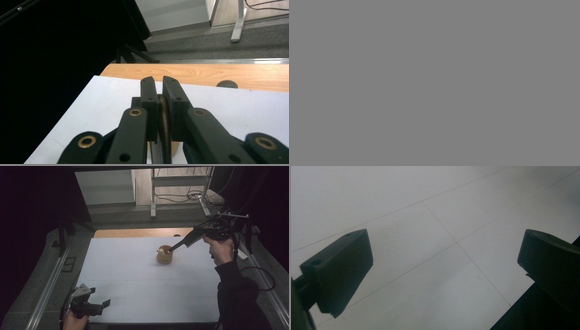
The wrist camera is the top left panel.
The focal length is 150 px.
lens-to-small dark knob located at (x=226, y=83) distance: 15.3 inches
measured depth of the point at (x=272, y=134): 10.2 inches
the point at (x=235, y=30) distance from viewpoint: 53.0 inches
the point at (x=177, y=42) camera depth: 66.5 inches
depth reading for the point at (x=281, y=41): 43.9 inches
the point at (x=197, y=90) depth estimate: 15.3 inches
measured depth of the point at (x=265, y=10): 54.1 inches
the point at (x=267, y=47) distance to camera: 44.6 inches
